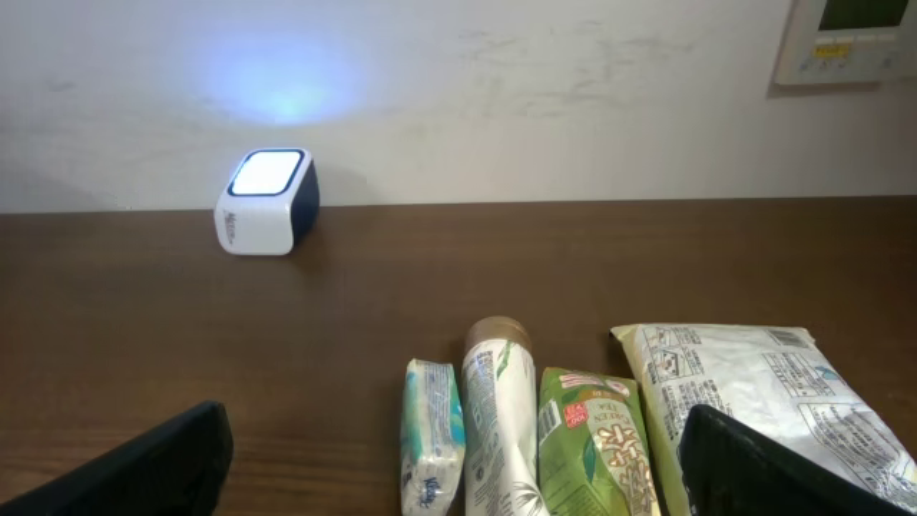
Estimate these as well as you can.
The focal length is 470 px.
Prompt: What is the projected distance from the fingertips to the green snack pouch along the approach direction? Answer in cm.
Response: 9.7 cm

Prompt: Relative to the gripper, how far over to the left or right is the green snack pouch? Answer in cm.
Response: Right 6.9 cm

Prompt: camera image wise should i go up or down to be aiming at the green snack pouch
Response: Down

